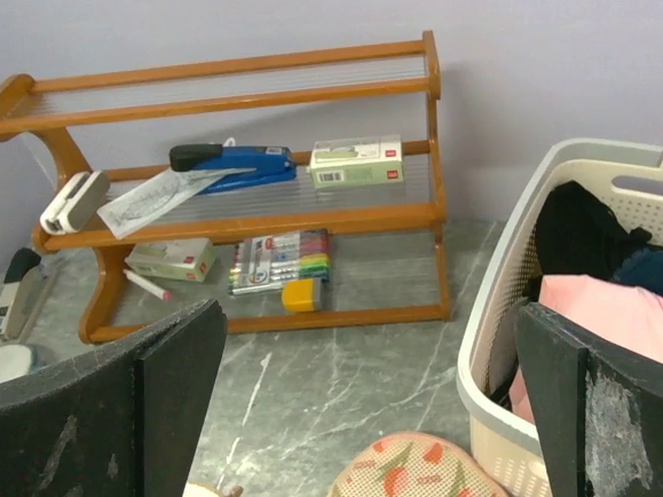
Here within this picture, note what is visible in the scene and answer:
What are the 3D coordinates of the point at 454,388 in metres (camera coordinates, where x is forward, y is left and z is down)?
(0.567, -0.144, 0.164)

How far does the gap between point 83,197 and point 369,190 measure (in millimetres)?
352

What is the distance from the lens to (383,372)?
60.0cm

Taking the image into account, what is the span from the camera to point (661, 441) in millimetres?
65

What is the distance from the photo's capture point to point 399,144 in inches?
23.67

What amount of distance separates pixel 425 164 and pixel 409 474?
365 millimetres

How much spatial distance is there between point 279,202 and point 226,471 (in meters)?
0.311

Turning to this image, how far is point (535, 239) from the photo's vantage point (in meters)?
0.541

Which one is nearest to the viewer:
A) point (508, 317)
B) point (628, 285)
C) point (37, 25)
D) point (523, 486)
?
point (523, 486)

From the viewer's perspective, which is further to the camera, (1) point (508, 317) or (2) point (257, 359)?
(2) point (257, 359)

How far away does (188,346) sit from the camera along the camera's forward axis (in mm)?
128

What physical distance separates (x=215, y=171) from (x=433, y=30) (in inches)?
12.48

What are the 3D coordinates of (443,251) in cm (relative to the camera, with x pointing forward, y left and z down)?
(66.2, -15.3, 0.4)

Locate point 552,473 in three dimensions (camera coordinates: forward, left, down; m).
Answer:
(0.113, -0.053, 0.054)

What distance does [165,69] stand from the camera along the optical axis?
605 millimetres

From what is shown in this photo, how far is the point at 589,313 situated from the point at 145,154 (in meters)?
0.722

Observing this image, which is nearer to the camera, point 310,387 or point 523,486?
point 523,486

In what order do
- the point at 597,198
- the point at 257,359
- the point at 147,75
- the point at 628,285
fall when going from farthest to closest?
1. the point at 257,359
2. the point at 147,75
3. the point at 597,198
4. the point at 628,285

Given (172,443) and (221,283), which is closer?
(172,443)

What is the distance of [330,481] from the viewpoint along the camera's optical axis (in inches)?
20.54

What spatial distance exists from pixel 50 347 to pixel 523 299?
63.4 centimetres

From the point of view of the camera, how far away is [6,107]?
0.593m

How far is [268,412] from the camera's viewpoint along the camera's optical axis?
593 mm
